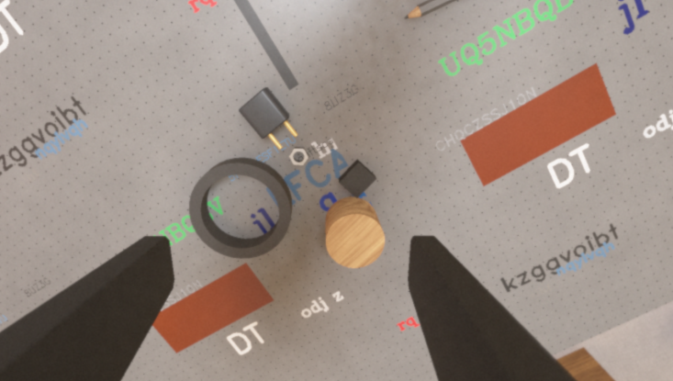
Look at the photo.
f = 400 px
Estimate the distance between the camera and the nut at pixel (x=297, y=162). In centimeters, please. 38.5
Checking: how far is the cylinder at pixel (x=353, y=232) from the surface at (x=78, y=128)? In centimeters, please. 28.4
Camera-to-cylinder at pixel (x=353, y=232) range? In centimeters, please. 36.4
Is the separation between the charger at pixel (x=266, y=115) and the camera under 10 centimeters? Return a boolean. False
What's the depth to the block at pixel (x=357, y=178)? In centimeters, please. 38.5
depth of the surface at (x=183, y=208)
In centimeters, please. 40.3
